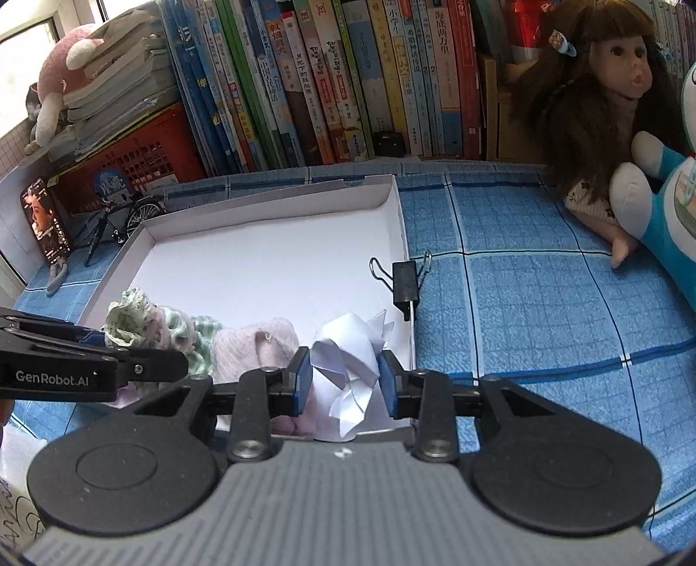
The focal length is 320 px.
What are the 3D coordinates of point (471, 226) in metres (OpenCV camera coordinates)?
(0.110, -0.044, 0.263)

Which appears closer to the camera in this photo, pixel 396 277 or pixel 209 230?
pixel 396 277

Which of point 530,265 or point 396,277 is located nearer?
point 396,277

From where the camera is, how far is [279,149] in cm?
39.6

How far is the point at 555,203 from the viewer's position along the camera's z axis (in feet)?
0.870

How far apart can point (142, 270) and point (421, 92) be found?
38.1cm

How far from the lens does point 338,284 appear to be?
244 mm

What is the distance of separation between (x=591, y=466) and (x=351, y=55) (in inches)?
15.64

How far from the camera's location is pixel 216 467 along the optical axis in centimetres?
4.9

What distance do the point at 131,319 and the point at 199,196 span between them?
28.0 centimetres

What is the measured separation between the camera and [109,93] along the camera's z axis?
0.946 feet

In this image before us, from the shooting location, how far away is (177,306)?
0.265m

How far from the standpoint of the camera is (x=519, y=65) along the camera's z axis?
0.810 ft

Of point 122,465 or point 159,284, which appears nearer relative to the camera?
point 122,465

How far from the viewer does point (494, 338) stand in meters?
0.187

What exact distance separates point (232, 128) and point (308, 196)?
0.514ft

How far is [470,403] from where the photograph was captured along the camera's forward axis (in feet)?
0.264

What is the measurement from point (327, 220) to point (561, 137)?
9.40 inches

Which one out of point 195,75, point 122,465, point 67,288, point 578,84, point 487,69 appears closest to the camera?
point 122,465

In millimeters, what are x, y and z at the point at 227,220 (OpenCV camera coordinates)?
(-125, -60, 330)

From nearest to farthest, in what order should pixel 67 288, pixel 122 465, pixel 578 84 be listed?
1. pixel 122 465
2. pixel 578 84
3. pixel 67 288

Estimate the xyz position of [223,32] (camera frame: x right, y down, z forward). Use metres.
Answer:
(-0.140, -0.284, 0.278)

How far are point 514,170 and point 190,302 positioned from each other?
1.176ft
